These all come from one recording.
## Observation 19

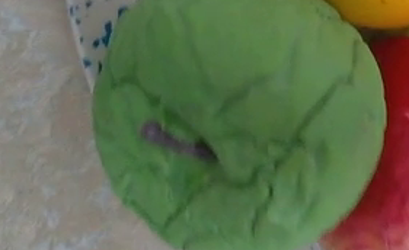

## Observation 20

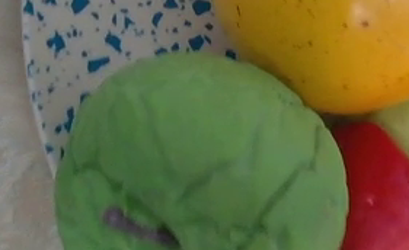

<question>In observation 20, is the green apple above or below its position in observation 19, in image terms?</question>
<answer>Below</answer>
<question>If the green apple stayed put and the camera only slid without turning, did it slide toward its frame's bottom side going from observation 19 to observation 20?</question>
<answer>No</answer>
